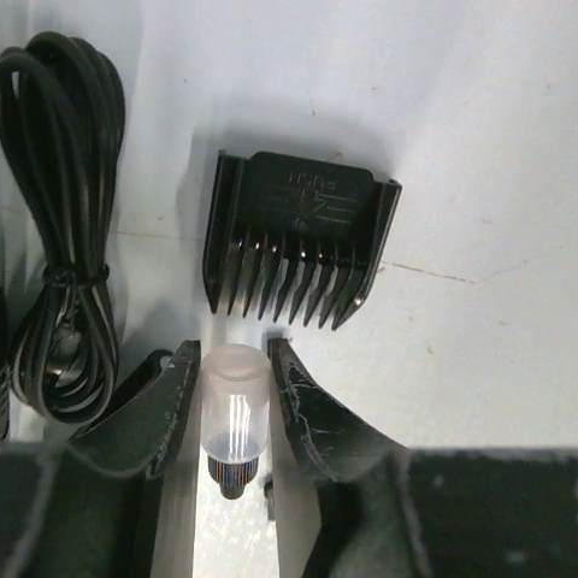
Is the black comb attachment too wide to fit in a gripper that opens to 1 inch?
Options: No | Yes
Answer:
Yes
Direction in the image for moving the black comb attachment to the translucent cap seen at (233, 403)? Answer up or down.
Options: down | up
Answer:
down
